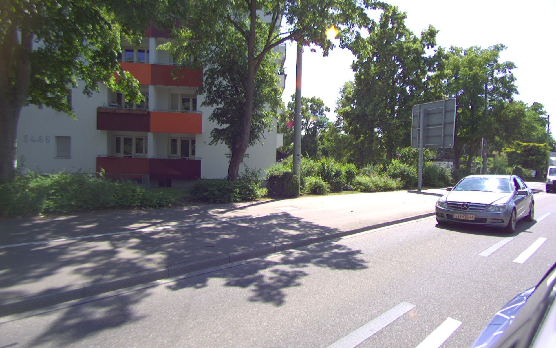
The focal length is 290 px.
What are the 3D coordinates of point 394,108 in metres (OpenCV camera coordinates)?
(12.83, -6.31, 30.61)

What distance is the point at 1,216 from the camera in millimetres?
6604

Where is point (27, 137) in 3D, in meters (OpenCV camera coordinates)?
(-14.18, -1.82, 16.50)

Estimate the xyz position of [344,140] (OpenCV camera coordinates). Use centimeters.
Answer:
(1082, -439, 4408)

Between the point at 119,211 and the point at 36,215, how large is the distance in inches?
69.7

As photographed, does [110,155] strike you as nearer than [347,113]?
Yes

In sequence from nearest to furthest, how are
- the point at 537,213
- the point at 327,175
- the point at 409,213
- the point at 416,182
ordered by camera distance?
the point at 409,213 < the point at 537,213 < the point at 327,175 < the point at 416,182

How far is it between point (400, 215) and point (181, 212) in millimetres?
6609

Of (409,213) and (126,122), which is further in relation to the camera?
(126,122)

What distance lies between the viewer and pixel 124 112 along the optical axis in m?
16.6

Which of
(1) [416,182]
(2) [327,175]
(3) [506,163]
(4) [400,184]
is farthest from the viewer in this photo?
(3) [506,163]

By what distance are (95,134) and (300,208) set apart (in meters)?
13.9

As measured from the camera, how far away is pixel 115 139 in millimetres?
17827

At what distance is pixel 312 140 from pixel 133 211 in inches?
1717

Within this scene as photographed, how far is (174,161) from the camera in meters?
16.9

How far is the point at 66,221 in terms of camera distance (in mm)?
6531

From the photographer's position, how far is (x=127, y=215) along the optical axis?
24.4 ft

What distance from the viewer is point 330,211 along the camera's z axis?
918 centimetres

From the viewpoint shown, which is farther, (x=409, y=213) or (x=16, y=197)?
(x=409, y=213)

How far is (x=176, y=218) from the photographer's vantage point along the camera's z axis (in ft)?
23.9

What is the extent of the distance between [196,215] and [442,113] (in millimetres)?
17483

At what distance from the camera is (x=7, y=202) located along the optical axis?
22.1 ft

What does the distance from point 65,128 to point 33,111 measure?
1.94 metres
